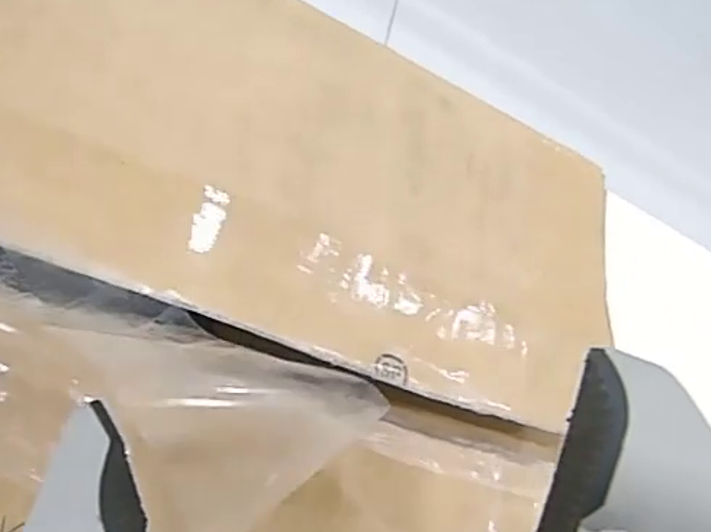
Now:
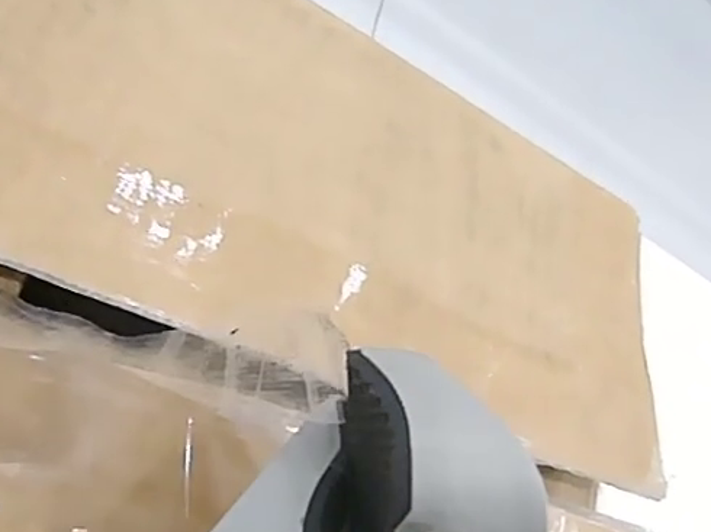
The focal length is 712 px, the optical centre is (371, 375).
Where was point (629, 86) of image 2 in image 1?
[651, 78]
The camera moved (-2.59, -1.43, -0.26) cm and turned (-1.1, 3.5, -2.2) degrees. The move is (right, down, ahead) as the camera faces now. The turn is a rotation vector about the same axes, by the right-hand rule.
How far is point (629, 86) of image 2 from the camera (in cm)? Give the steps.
Same point in image 1: (651, 78)
Lens distortion: too large to triangulate
Depth ≈ 152.4 cm
